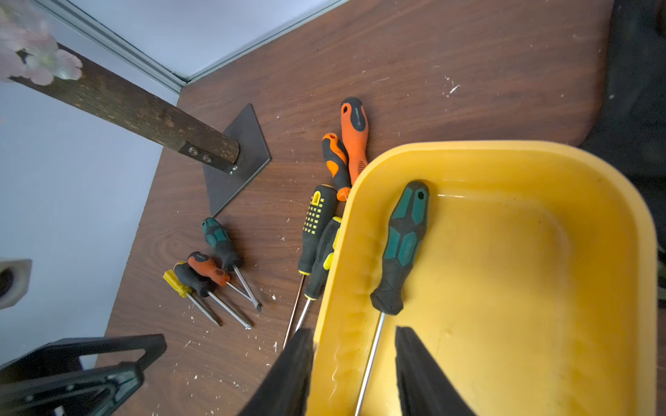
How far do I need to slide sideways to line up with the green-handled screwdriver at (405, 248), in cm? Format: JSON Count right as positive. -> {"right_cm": 4.4}
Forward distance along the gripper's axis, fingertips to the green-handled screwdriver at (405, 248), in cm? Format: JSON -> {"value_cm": 9.5}
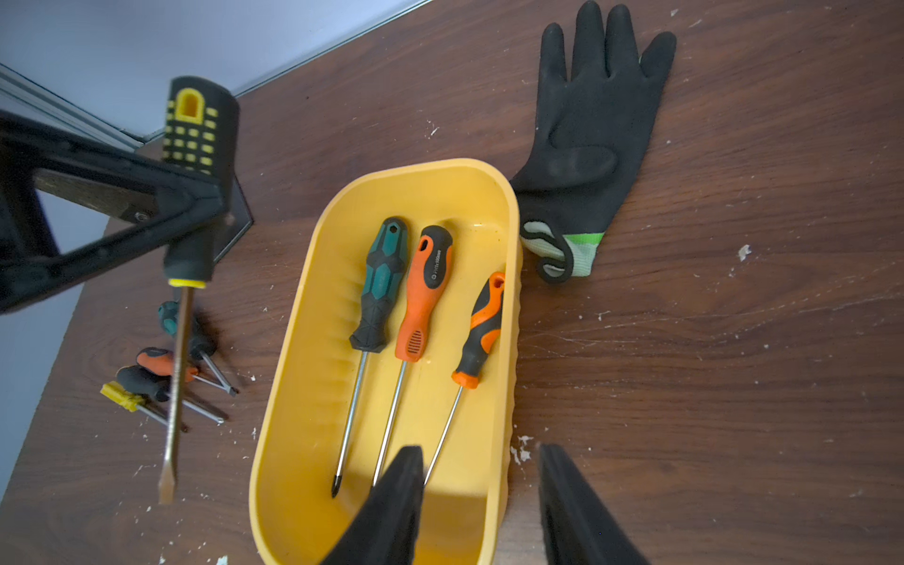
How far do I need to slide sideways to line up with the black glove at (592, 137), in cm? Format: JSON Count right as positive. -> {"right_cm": 9.2}
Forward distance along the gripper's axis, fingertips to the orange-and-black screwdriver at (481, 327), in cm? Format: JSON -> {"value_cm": 12.4}
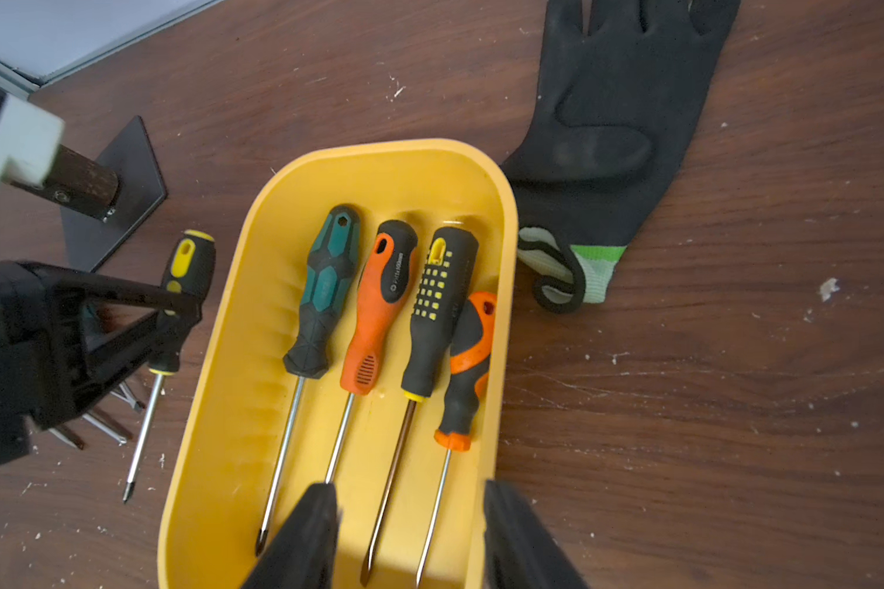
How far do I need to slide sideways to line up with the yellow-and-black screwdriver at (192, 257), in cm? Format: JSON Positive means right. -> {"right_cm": -13.3}
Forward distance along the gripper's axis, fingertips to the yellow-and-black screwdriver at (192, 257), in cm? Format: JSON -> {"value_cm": 16.5}
